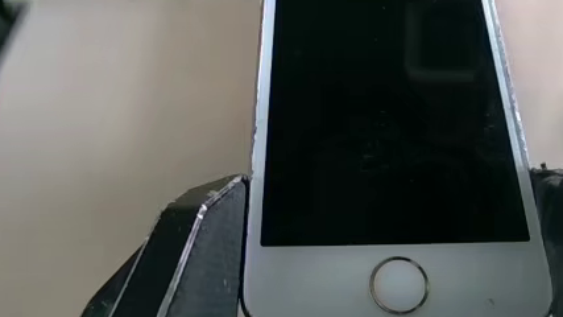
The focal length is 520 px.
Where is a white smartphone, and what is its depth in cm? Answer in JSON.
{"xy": [394, 229], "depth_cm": 9.7}
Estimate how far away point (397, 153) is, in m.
0.106
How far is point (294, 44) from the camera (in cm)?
12.0
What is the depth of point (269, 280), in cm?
9.3
